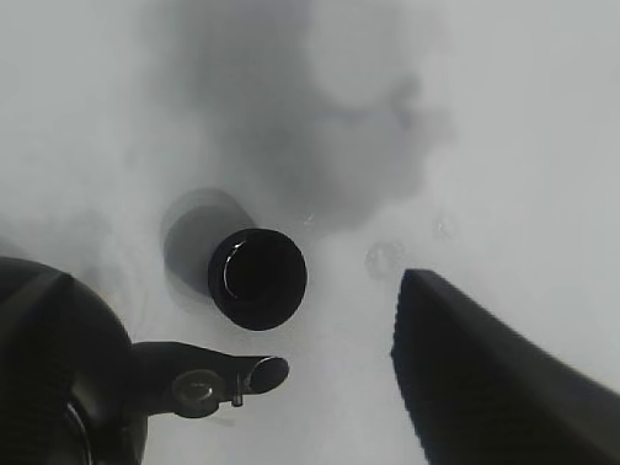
In the left-right direction, the spout is displaced from the claw by 0.8 in left.
Per the wrist feed, pointing the jaws at the spout needs a move down.
The fingertips would draw even with the spout after a forward move of 4.3 in.
